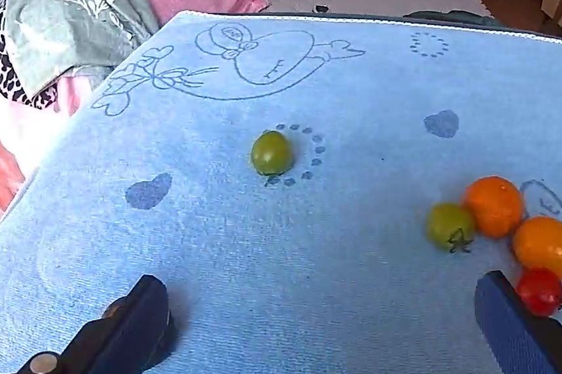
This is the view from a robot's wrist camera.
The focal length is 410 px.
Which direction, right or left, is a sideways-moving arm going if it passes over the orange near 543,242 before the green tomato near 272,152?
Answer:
Left
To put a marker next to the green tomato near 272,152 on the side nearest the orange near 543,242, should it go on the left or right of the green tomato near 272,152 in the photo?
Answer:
Right
